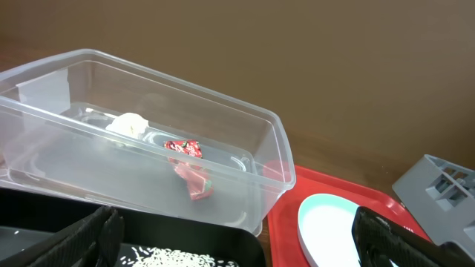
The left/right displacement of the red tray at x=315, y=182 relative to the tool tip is 0.147m right.
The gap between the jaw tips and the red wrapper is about 0.161m.
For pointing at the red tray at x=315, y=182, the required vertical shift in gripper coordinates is down.
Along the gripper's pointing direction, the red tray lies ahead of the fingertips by 0.297m.
